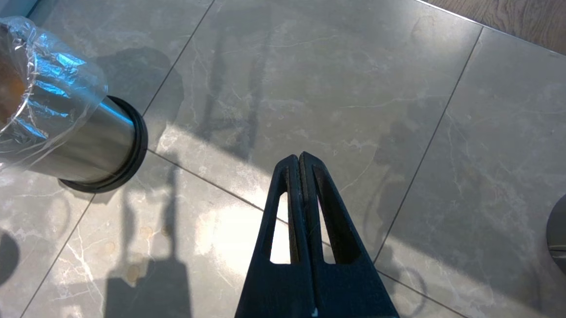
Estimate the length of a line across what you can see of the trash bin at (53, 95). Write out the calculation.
Physical span ≈ 23.6 cm
Edges: (53, 35), (53, 176)
Span in the image = 176 - 35 = 141 px
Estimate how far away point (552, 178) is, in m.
0.61
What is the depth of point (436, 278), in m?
0.59
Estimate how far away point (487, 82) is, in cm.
65.7
